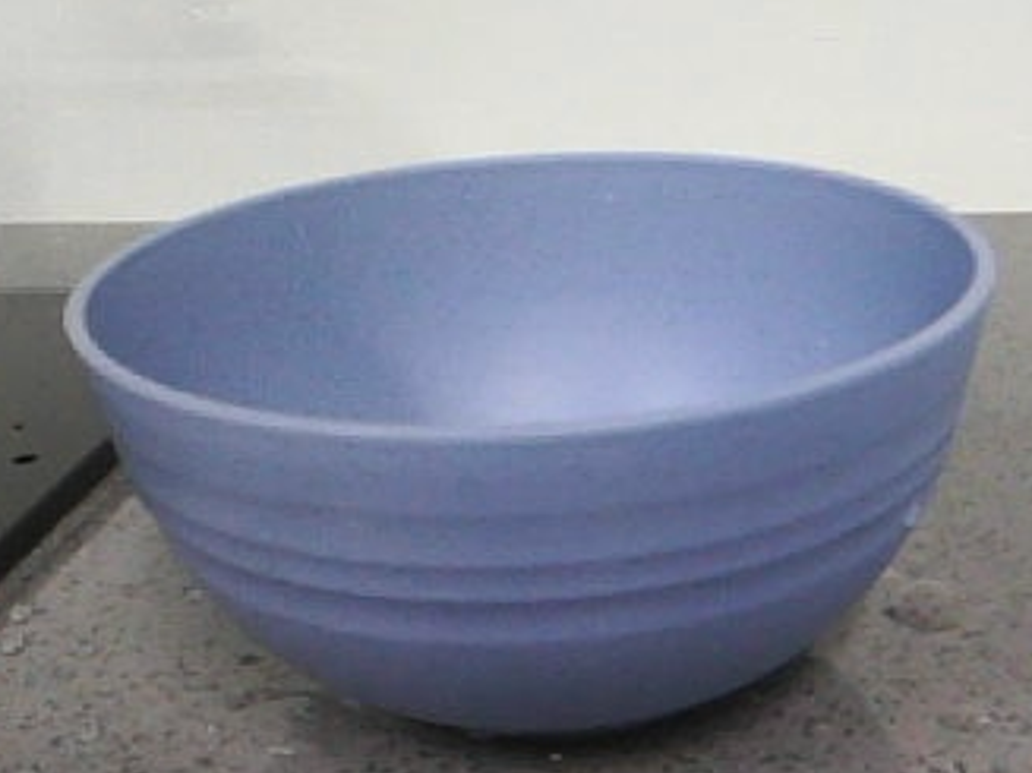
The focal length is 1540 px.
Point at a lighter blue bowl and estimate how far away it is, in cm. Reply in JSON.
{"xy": [531, 443], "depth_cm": 19.1}
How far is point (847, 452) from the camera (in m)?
0.208
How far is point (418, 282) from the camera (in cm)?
31.6
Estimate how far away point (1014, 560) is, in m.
0.314
